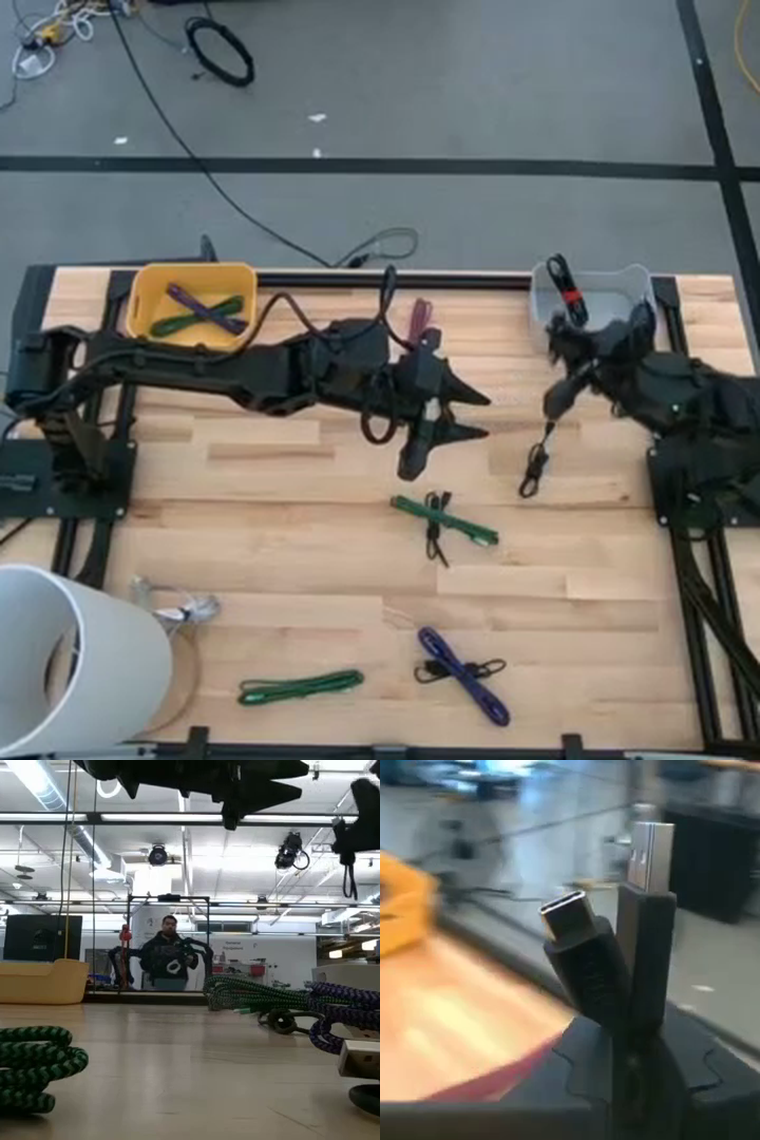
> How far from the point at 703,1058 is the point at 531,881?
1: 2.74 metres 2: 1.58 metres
1
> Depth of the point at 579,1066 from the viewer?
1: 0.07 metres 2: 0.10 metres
1
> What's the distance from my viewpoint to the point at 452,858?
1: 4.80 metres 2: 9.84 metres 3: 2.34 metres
3
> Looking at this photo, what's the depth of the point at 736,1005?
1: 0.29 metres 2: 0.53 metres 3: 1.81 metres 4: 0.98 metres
3
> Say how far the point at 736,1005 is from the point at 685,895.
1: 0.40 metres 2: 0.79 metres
2
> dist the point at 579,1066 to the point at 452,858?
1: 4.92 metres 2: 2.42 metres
2
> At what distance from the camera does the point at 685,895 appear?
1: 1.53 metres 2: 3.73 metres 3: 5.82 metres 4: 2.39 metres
4
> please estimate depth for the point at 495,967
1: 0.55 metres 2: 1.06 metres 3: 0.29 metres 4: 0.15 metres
1
